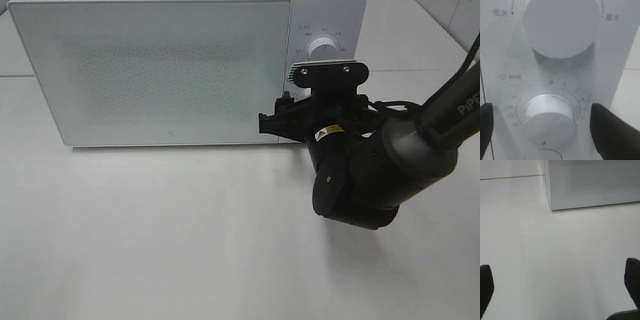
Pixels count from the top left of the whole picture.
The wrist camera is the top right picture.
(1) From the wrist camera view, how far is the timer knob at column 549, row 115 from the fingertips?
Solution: 0.008 metres.
